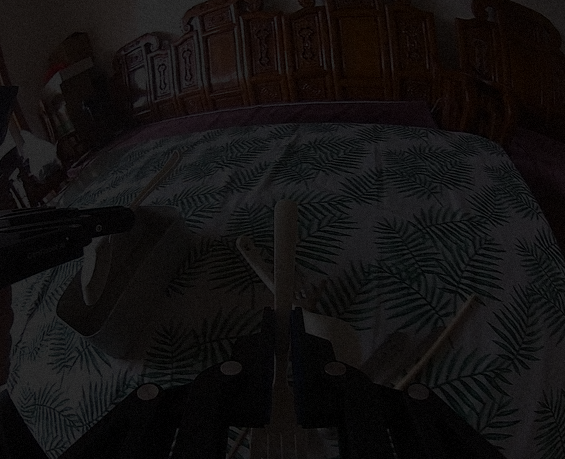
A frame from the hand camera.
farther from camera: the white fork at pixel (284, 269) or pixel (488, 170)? pixel (488, 170)
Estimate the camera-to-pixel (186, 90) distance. 135.4 cm
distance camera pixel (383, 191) 37.8 cm
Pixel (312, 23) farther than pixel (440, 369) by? 77.9 cm
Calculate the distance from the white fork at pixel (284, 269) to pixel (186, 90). 158.9 cm
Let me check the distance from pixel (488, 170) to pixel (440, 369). 39.4 cm
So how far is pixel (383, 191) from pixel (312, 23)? 107.5 cm
